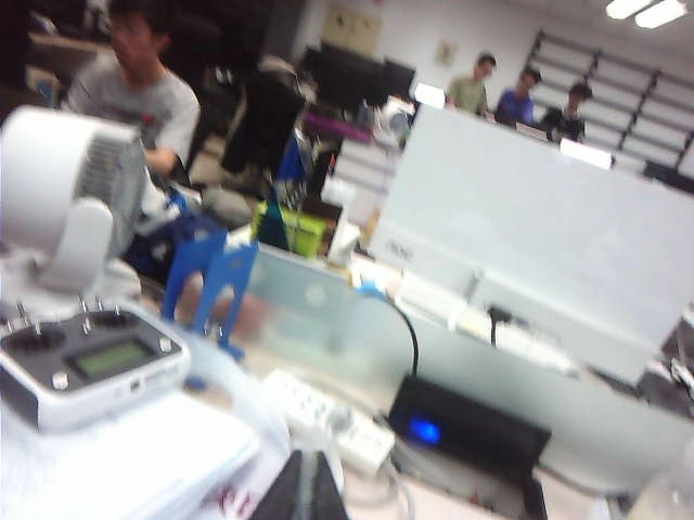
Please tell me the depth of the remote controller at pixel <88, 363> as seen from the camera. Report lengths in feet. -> 1.6 feet
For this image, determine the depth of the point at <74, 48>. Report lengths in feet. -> 10.9 feet
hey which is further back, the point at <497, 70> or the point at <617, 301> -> the point at <497, 70>
